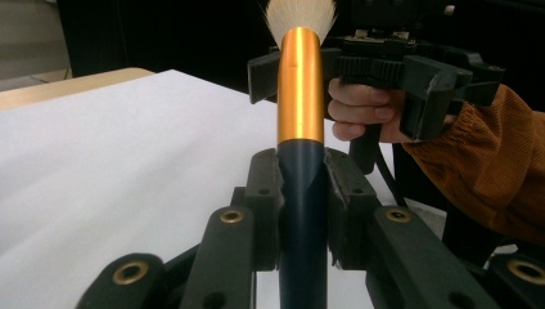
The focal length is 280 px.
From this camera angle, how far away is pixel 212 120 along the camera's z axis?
0.454 m

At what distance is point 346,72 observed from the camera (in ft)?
0.639

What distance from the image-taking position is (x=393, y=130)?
0.757ft

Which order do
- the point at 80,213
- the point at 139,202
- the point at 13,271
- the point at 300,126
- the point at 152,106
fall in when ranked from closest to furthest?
the point at 300,126 → the point at 13,271 → the point at 80,213 → the point at 139,202 → the point at 152,106

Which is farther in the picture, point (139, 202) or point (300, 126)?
point (139, 202)

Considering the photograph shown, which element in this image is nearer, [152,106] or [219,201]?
[219,201]

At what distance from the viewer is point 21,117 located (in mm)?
340

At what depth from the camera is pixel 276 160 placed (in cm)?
8.8

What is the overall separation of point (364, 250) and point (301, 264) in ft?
0.058

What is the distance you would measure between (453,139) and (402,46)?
4.46 inches

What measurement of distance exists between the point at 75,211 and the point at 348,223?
0.258m

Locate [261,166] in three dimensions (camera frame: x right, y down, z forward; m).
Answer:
(-0.003, 0.004, 0.083)

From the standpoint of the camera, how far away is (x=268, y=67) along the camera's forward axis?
0.559 ft

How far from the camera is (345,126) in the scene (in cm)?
22.4

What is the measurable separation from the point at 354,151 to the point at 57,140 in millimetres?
327

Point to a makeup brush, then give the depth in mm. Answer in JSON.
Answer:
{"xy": [300, 97], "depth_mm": 88}

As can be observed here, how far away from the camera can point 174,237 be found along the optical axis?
0.240 m

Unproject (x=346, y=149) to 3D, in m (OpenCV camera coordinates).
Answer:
(0.123, -0.008, 0.468)
